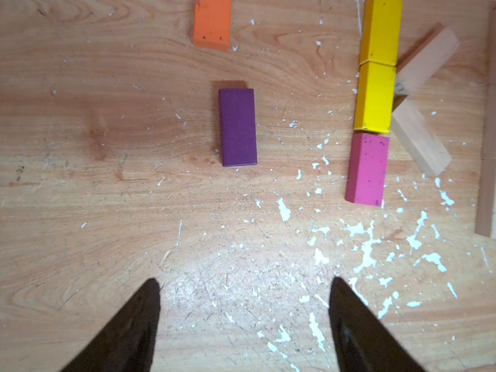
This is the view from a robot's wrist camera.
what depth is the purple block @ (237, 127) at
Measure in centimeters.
19.4cm
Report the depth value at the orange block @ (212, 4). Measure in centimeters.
19.2cm
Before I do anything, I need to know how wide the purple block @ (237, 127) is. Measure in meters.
0.029m
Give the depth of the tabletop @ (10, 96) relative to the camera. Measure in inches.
7.1in
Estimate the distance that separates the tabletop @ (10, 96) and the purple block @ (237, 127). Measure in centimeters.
17.3cm
